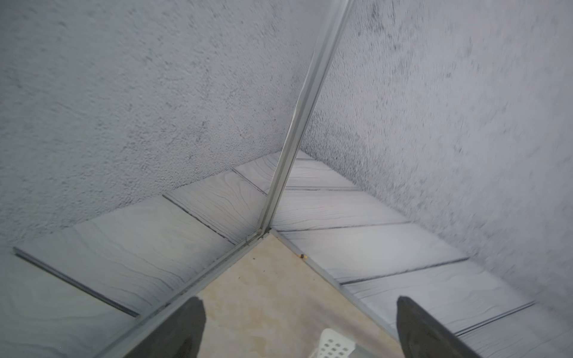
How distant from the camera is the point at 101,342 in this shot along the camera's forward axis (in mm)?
287

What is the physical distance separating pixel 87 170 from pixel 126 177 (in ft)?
0.194

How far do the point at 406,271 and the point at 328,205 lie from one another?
268 mm

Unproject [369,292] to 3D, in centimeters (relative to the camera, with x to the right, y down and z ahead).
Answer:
(17.9, 22.6, 47.3)

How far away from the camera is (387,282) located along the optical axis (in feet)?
1.644

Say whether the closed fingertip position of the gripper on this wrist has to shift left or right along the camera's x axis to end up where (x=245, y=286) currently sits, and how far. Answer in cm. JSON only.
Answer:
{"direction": "left", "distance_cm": 10.1}

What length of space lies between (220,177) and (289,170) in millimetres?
253

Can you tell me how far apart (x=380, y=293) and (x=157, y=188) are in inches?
22.24

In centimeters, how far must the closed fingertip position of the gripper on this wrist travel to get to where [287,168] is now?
33.0

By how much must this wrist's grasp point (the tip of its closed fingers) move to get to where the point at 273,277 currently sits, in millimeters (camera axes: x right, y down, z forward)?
(-46, 140, 366)

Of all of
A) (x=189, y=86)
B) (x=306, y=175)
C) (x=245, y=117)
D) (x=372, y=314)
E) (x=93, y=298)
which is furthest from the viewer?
(x=306, y=175)

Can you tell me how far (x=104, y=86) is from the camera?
301 millimetres

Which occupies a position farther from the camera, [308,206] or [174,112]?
[308,206]

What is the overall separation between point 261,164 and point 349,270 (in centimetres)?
41.4

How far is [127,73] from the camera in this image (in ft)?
1.026

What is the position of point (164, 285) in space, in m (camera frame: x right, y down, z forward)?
(-0.233, 0.161, 0.361)

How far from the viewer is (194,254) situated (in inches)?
16.34

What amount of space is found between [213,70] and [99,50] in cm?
17.7

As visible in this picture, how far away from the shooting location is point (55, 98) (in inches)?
10.57

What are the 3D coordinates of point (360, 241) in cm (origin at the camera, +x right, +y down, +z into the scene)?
(19.5, 14.0, 57.9)

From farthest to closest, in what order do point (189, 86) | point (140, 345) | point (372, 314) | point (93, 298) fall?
point (372, 314)
point (189, 86)
point (93, 298)
point (140, 345)

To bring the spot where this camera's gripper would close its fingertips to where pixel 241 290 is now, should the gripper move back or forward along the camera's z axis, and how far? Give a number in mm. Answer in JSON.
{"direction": "forward", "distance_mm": 320}

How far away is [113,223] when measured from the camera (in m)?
0.369

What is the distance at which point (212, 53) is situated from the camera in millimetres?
394

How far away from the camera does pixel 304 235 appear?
0.536 meters

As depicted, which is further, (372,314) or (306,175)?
(306,175)

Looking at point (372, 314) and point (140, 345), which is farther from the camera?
point (372, 314)
